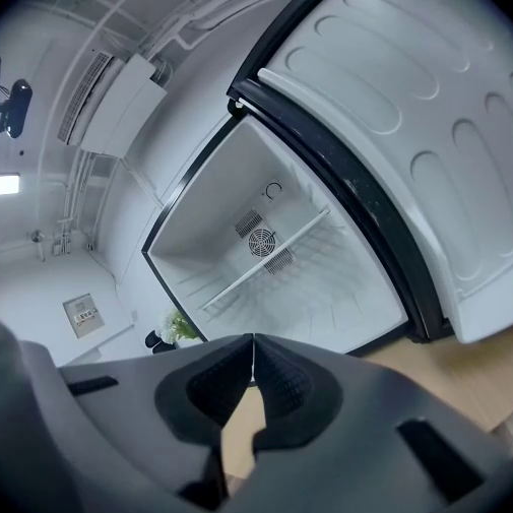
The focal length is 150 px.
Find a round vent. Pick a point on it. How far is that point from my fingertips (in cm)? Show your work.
Where the fingertips would meet: pixel (244, 331), depth ≈ 10.7 cm
Round vent: pixel (261, 241), depth ≈ 43.5 cm
Forward = object depth - fingertip depth = 43.5 - 10.7 = 32.8 cm
Right of the fingertips ≈ 2.9 cm
Down from the fingertips ≈ -10.6 cm
Distance = √(forward² + right² + down²) = √(32.8² + 2.9² + (-10.6)²) = 34.6 cm
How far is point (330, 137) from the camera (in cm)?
11.9
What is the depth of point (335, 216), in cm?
21.0
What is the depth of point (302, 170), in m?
0.186
